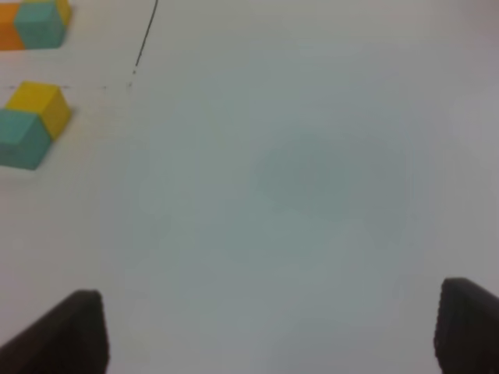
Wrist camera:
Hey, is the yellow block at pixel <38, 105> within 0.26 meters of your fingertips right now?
no
